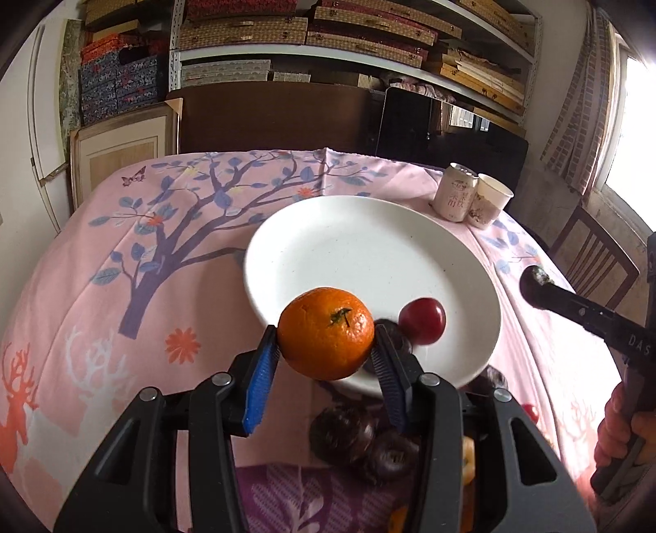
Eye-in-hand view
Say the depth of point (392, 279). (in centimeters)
25.8
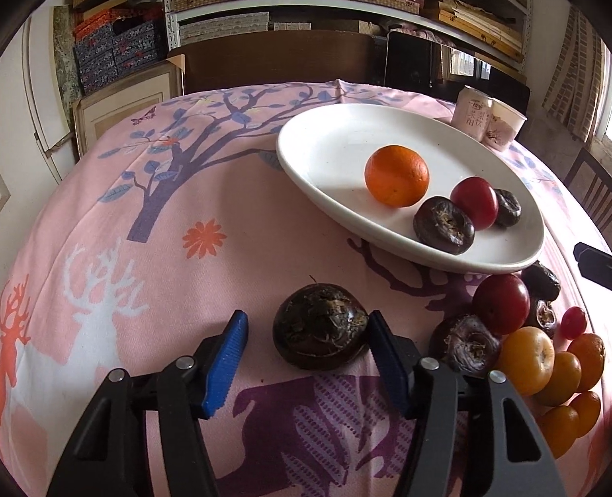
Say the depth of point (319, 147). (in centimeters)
21.7
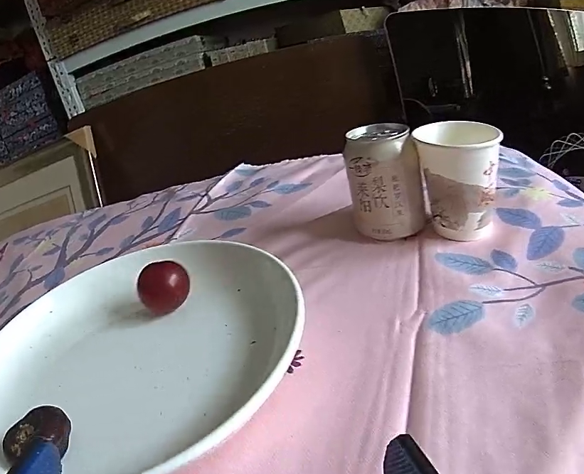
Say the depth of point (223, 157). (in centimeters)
116.9
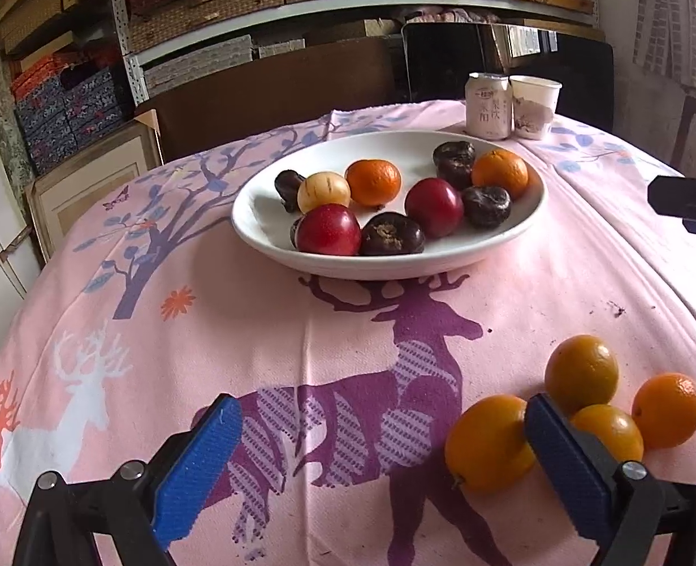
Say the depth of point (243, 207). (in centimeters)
27.3
